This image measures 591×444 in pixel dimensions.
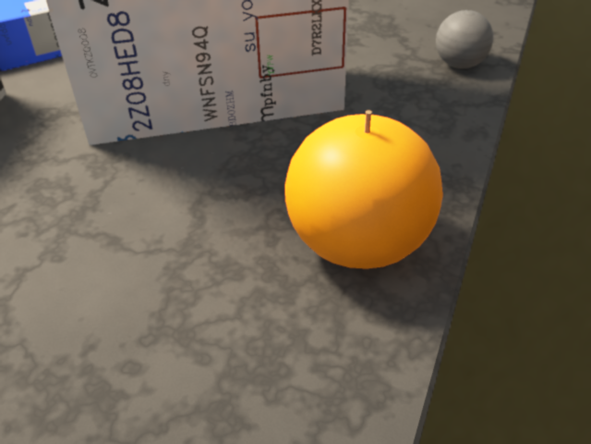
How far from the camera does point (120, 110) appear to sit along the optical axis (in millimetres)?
372

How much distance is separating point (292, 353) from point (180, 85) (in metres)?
0.19

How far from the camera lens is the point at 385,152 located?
262 millimetres

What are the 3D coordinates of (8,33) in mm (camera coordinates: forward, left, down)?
(443, 208, -136)

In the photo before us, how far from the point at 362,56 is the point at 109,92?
0.643ft

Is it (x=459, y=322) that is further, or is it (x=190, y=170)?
(x=459, y=322)

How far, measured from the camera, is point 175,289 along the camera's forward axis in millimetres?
295

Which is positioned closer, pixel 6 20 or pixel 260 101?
pixel 260 101

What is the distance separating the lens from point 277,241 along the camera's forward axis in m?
0.32

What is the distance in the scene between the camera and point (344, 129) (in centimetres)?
27.3

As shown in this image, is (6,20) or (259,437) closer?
(259,437)

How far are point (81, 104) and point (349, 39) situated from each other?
0.22m

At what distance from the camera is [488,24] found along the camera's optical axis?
0.42m

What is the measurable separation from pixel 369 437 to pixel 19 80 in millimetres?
362

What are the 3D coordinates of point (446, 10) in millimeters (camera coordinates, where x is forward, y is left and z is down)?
(521, -129, -180)

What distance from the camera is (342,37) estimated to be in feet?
1.22

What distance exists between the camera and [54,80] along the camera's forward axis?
445mm
